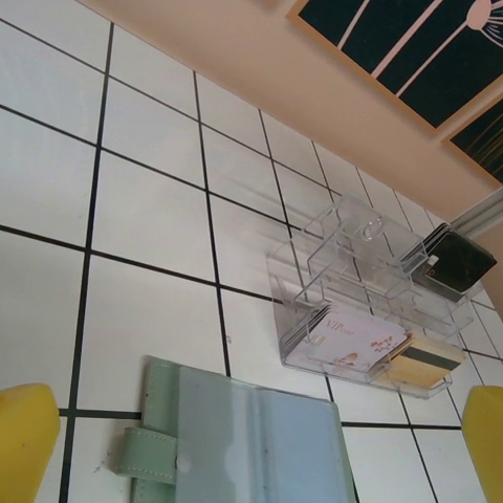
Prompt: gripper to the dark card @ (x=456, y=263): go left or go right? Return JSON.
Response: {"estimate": "right"}

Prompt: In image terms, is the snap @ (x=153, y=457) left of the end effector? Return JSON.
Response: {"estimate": true}

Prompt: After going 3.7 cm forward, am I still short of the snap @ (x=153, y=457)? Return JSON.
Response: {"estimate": true}

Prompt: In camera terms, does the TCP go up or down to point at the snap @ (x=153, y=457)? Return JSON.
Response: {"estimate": "down"}

